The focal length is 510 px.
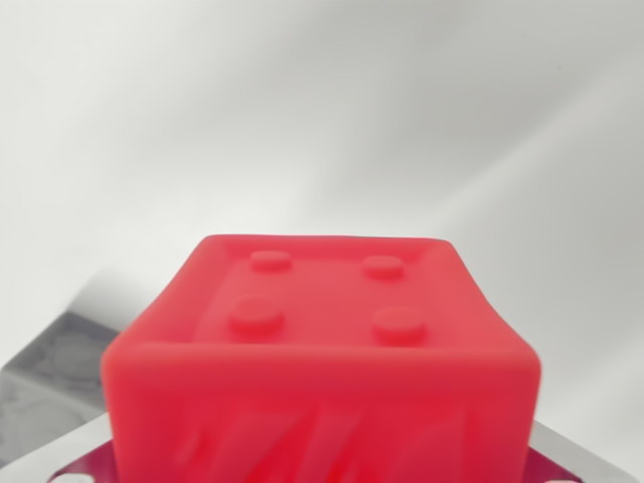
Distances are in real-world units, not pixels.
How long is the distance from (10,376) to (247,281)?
16.5 centimetres

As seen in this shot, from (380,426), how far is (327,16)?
184 millimetres

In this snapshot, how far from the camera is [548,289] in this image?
0.804 ft

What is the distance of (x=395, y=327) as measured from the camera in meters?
0.07

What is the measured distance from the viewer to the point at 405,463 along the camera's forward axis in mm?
71

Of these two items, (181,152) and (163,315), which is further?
(181,152)

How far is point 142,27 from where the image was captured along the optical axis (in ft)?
0.69

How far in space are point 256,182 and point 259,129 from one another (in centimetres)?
2.4

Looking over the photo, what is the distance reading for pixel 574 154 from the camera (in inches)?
8.91

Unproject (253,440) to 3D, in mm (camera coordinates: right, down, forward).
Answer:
(-10, 26, 69)

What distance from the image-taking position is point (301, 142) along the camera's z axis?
225mm

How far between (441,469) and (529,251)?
0.19 metres

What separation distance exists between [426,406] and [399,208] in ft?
0.56

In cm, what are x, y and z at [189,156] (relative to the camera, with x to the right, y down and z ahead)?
(-6.2, -3.8, 22.7)

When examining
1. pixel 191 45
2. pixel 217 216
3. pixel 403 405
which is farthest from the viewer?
pixel 217 216

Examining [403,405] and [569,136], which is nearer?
[403,405]

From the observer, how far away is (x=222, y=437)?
6.9 centimetres

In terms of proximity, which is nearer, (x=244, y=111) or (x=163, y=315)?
(x=163, y=315)

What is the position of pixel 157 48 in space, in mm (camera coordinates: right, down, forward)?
(-72, -81, 214)

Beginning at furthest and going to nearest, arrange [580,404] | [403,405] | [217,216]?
[580,404] → [217,216] → [403,405]

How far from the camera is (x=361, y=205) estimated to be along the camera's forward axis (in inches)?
9.17

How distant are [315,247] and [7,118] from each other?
19.3 cm

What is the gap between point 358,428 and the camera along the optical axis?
6.8cm
